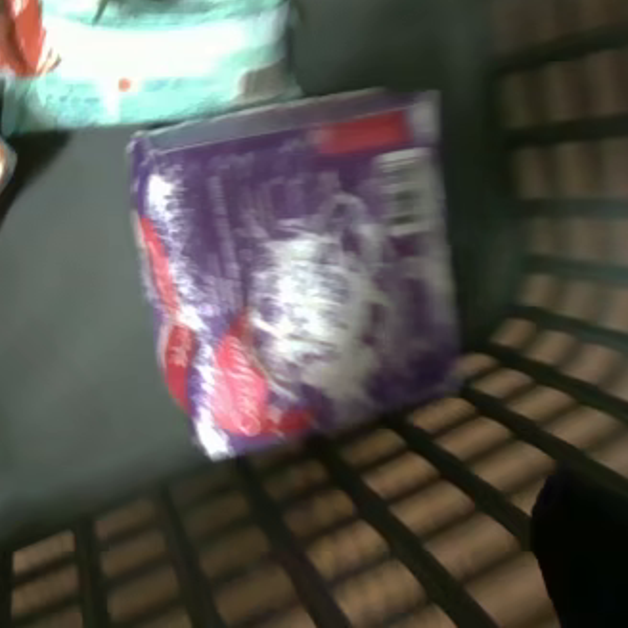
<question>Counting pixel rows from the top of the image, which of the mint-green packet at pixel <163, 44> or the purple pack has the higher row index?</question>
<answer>the purple pack</answer>
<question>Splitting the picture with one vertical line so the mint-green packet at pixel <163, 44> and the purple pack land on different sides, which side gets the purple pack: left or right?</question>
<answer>right</answer>
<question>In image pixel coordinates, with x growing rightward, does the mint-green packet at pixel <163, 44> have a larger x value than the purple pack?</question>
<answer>no</answer>
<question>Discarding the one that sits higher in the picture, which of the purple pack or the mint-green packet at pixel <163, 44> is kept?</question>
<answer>the purple pack</answer>
